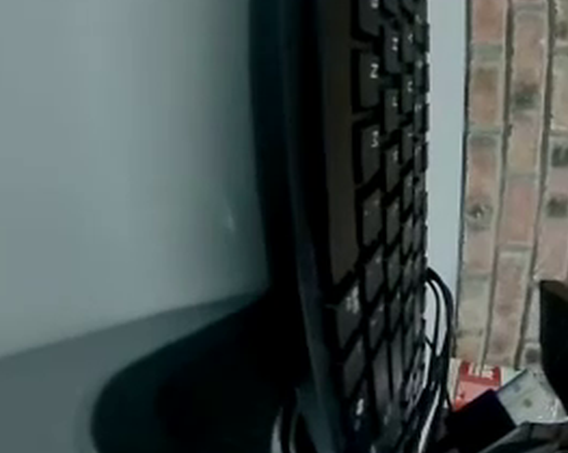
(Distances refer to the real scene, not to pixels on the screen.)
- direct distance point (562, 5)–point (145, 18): 50.9 cm
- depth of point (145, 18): 7.2 cm
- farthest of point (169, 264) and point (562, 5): point (562, 5)
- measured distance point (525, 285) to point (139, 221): 57.2 cm
